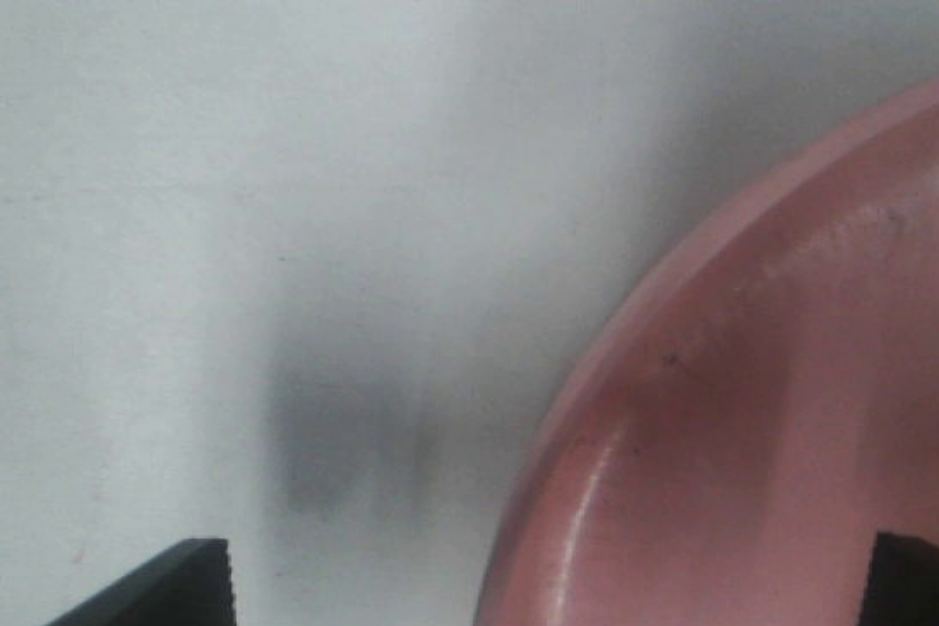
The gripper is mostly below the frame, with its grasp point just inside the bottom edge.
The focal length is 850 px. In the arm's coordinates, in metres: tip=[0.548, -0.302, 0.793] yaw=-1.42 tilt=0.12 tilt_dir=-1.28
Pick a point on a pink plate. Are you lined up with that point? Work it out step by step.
Pink plate: pixel (859, 355)
Spot straight below the gripper: (525, 502)
Gap right in the picture ~ 0.057 m
Gap up in the picture ~ 0.025 m
Picture right, in the arm's axes = (cos(yaw), sin(yaw)) = (cos(-1.42), sin(-1.42)) = (0.150, -0.989)
Picture up, in the arm's axes = (-sin(yaw), cos(yaw)) = (0.989, 0.150)
Move = gap right * picture right + gap up * picture up = 0.057 * (0.150, -0.989) + 0.025 * (0.989, 0.150) = (0.033, -0.053) m
Target = tip + move = (0.548, -0.302) + (0.033, -0.053) = (0.581, -0.355) m
Length of the move = sqrt(0.033**2 + (-0.053)**2) = 0.062 m
Lined up (within 0.02 m)? 0.062 >= 0.02, so no
